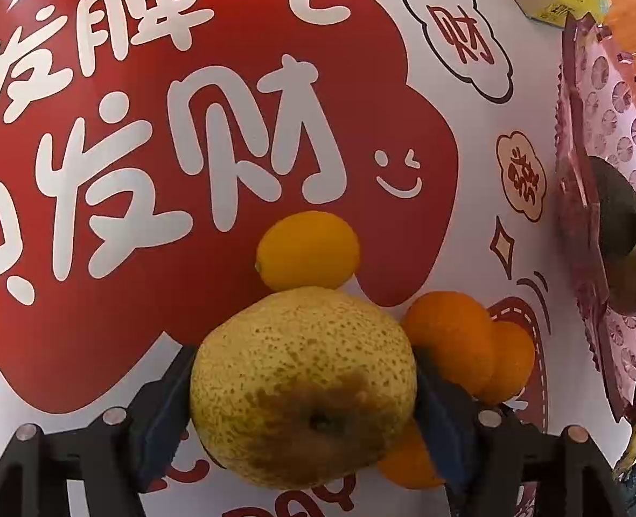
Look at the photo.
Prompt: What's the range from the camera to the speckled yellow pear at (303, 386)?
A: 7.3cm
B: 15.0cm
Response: A

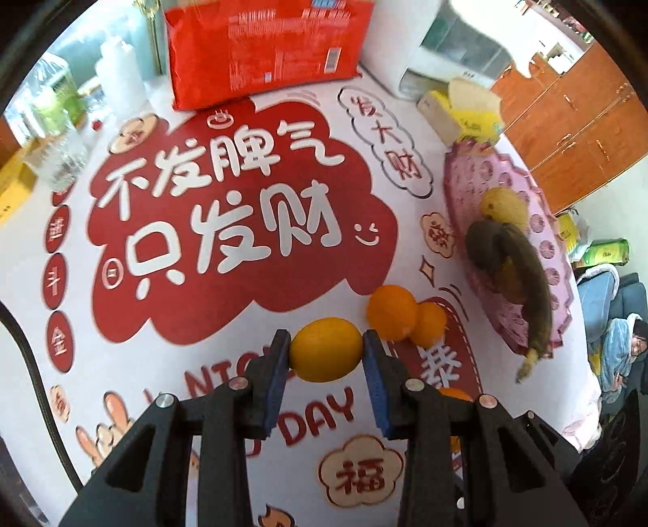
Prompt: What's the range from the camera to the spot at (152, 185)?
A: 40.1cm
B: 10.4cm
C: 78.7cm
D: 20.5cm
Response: D

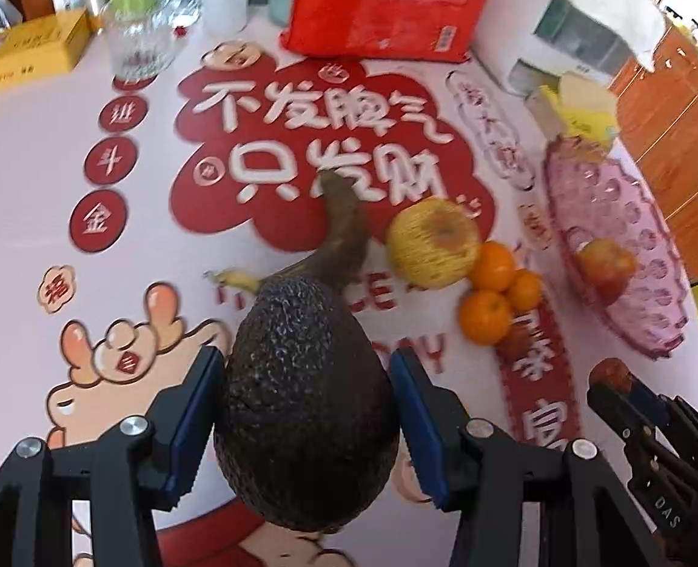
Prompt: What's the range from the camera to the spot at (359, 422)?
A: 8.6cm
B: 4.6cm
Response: A

